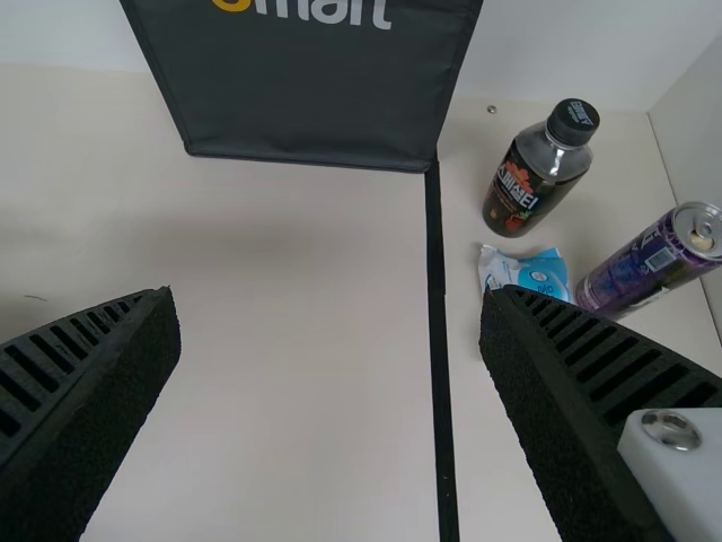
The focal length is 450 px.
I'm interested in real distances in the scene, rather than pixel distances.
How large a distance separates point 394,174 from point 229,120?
0.195m

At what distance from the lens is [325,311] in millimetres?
453

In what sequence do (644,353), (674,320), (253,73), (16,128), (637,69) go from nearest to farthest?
(644,353)
(253,73)
(674,320)
(16,128)
(637,69)

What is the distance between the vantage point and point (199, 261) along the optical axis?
46.4 centimetres

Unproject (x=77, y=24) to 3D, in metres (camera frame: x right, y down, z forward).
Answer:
(-0.333, -0.287, 0.512)

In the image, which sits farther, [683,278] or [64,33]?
[64,33]

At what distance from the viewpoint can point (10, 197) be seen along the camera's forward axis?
47.9 centimetres

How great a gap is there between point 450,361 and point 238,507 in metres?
0.233

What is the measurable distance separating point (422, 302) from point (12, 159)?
1.604 feet

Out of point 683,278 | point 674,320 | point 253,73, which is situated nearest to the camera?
point 683,278

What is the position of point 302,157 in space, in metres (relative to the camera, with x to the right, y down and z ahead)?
(-0.069, -0.132, 0.519)

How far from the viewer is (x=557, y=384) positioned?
7.7cm

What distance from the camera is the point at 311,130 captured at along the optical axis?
48.3 centimetres

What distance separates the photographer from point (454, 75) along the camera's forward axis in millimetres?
416

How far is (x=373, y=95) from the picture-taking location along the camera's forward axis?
1.439 feet

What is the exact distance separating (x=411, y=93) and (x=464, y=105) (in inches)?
7.34

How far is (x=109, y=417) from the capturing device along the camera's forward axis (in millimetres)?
81

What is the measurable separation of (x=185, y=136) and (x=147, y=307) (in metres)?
0.442

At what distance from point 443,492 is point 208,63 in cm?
44.4

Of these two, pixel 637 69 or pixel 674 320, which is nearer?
pixel 674 320

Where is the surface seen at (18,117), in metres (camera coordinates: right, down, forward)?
(-0.410, -0.182, 0.523)

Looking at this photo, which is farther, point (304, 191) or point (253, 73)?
point (304, 191)

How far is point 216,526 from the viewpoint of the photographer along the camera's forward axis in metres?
0.367
